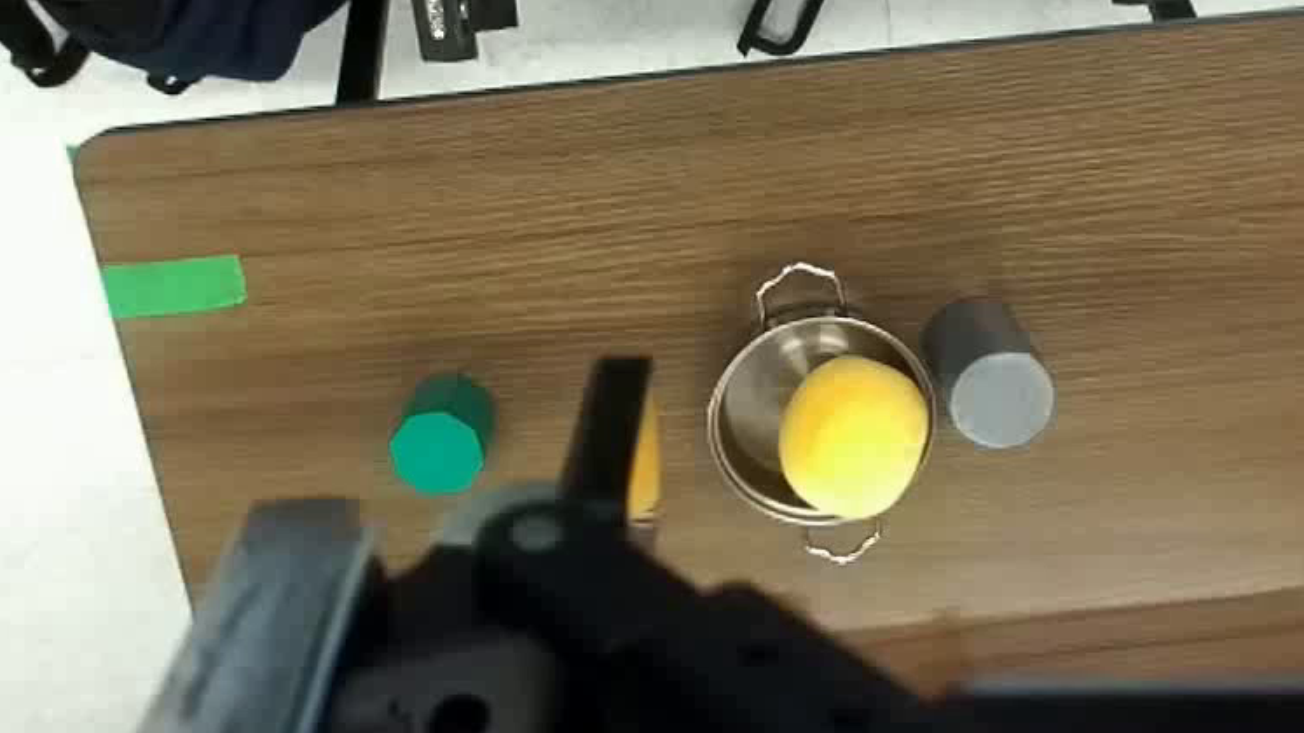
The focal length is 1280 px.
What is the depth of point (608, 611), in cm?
10.1
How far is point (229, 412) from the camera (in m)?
0.589
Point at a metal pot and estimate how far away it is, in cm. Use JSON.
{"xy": [751, 411], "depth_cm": 59.3}
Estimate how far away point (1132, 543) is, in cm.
63.5
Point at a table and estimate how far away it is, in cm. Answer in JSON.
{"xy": [1266, 212], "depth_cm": 58.4}
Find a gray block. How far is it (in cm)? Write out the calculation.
Pixel: (994, 383)
Edges: (939, 400), (1032, 348)
Size in pixels = sqrt((1032 - 939)^2 + (400 - 348)^2) = 107 px
Actual size: about 4.5 cm
Depth = focal length * actual size / size in pixels = 1280 * 4.5 / 107 = 53.8 cm
